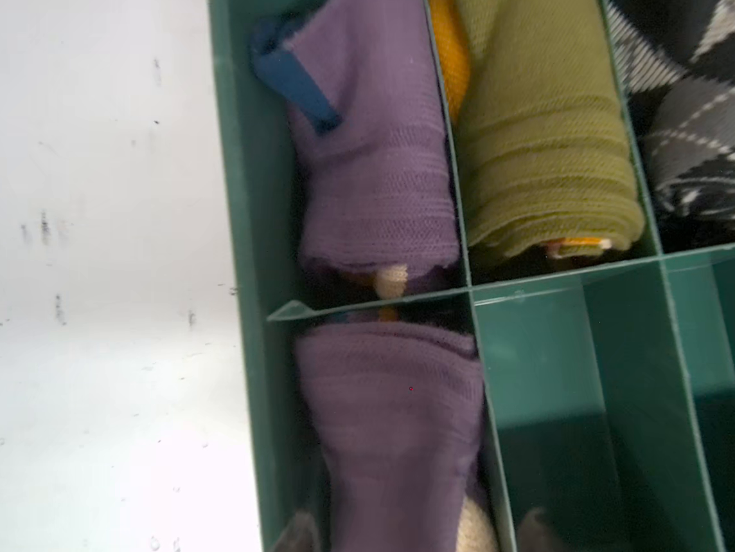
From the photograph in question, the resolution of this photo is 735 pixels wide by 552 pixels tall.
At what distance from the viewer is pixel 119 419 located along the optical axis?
0.686 ft

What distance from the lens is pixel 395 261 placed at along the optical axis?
12.4cm

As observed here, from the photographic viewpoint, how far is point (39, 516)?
208mm

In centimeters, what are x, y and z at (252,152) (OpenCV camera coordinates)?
(-3.1, -3.2, 12.8)

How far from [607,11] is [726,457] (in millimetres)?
170

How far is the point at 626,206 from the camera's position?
0.111 m

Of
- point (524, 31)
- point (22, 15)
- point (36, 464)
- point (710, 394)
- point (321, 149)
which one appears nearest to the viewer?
point (524, 31)

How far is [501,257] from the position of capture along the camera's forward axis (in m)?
0.130

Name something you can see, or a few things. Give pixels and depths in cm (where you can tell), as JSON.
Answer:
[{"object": "green organizer", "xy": [236, 110], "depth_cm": 12.4}, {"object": "black-white patterned roll", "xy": [716, 97], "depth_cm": 11.1}, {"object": "olive roll", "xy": [542, 110], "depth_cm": 12.0}, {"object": "purple sock", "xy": [388, 444], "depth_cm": 11.1}, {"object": "dark blue band", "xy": [295, 79]}]

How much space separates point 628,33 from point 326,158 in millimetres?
107

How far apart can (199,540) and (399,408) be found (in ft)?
0.458

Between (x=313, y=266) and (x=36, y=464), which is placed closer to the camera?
(x=313, y=266)

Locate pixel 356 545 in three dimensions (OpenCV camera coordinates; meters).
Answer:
(-0.002, 0.064, 0.109)

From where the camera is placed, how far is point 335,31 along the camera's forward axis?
13.2 centimetres

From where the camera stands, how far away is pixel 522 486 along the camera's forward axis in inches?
6.81

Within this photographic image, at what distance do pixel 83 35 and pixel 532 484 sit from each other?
294 millimetres

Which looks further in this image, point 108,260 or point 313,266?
point 108,260

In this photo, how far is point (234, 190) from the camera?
0.120 m
